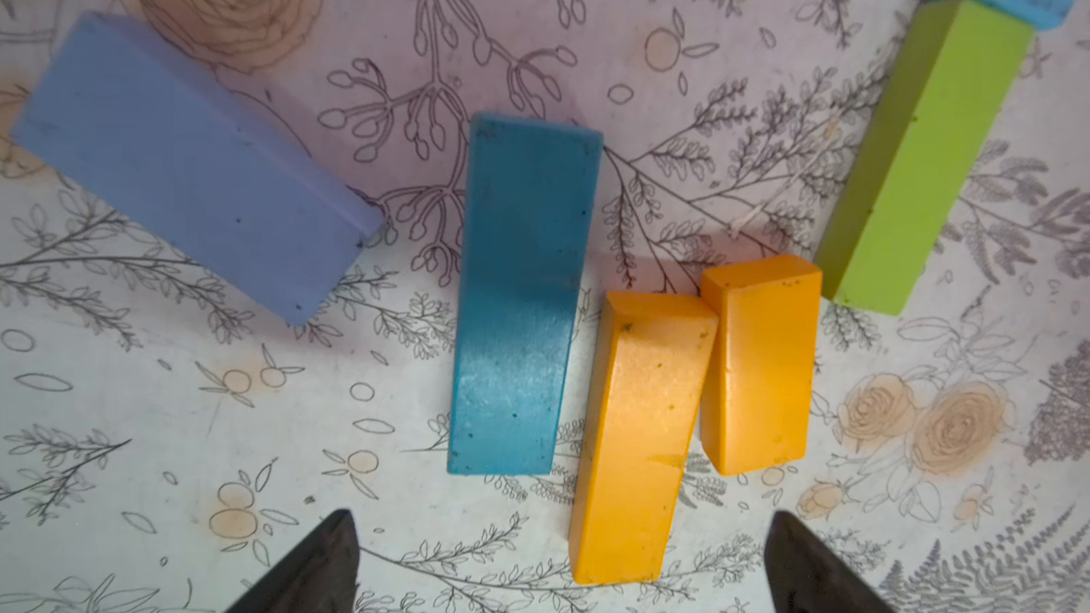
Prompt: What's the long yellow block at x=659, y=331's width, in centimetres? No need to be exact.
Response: about 3cm

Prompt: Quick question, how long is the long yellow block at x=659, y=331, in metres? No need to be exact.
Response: about 0.09m

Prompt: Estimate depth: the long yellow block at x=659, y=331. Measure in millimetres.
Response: about 120mm

